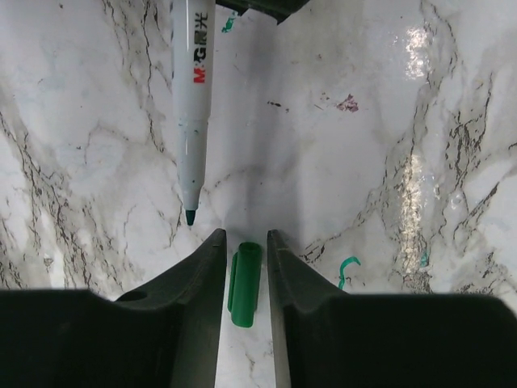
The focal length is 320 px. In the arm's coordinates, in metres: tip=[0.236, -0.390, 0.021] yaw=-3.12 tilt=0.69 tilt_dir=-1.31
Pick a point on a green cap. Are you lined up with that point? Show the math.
Green cap: pixel (245, 278)
Spot straight below the gripper: (249, 233)
Gap right in the image ≈ -0.001 m
Gap up in the image ≈ -0.021 m
Image right, in the arm's axes = (cos(yaw), sin(yaw)) = (cos(-3.12), sin(-3.12)) = (-1.000, -0.022)
Image up, in the arm's axes = (-sin(yaw), cos(yaw)) = (0.022, -1.000)
Move = gap right · image right + gap up · image up = -0.001 · (-1.000, -0.022) + (-0.021) · (0.022, -1.000) = (0.001, 0.021) m
New position = tip + move = (0.236, -0.390) + (0.001, 0.021) = (0.237, -0.369) m
Length of the move = √(0.001² + 0.021²) = 0.021 m
Lined up (within 0.02 m)? 0.021 ≥ 0.02, so no
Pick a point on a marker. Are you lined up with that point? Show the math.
Marker: pixel (192, 16)
Spot straight below the gripper: (249, 233)
Gap right in the image ≈ 0.005 m (as if seen from straight overhead; perspective puts the point's pixel left of the landing spot)
Gap up in the image ≈ 0.074 m
Image right, in the arm's axes = (cos(yaw), sin(yaw)) = (cos(-3.12), sin(-3.12)) = (-1.000, -0.022)
Image up, in the arm's axes = (-sin(yaw), cos(yaw)) = (0.022, -1.000)
Move = gap right · image right + gap up · image up = 0.005 · (-1.000, -0.022) + 0.074 · (0.022, -1.000) = (-0.003, -0.074) m
New position = tip + move = (0.236, -0.390) + (-0.003, -0.074) = (0.233, -0.464) m
Length of the move = √((-0.003)² + (-0.074)²) = 0.074 m
Lined up (within 0.02 m)? 0.074 ≥ 0.02, so no
